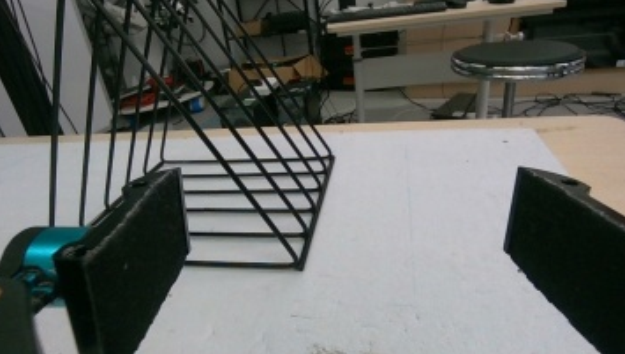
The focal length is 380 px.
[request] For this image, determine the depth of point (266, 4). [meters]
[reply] 3.14m
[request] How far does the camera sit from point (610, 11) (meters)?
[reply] 2.02m
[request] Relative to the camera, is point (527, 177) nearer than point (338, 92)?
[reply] yes
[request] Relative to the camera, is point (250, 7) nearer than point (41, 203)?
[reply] no
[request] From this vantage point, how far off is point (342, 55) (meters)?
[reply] 2.77m
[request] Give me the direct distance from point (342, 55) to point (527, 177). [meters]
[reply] 2.83m
